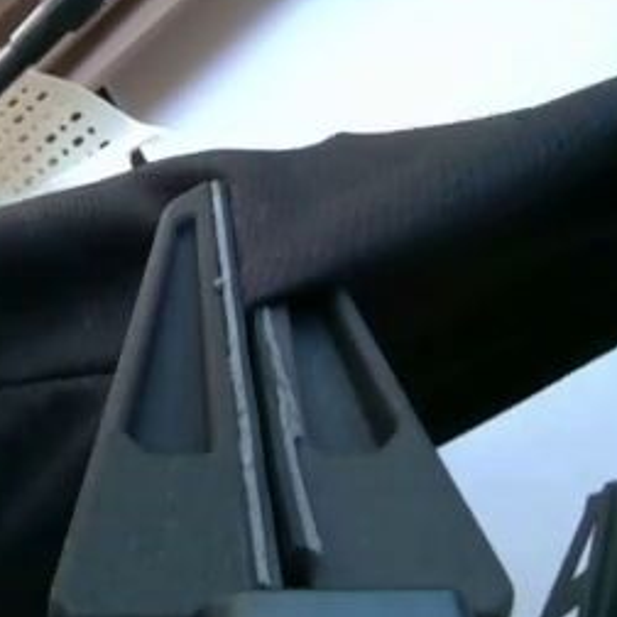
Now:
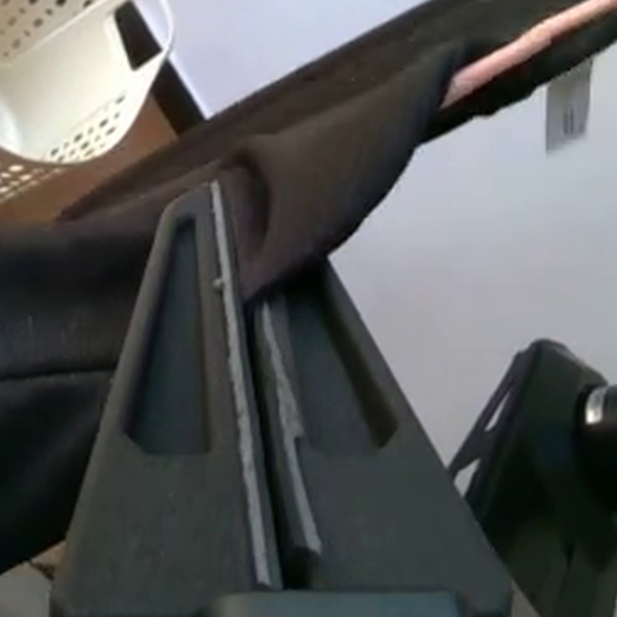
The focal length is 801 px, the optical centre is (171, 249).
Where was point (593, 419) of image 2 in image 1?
out of view
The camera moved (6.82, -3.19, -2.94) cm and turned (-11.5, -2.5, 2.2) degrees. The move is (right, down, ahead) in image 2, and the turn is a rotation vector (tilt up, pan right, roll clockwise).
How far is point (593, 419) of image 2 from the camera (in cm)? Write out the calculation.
Match in image 1: out of view, so can't triangulate
Estimated depth ~ 55.0 cm
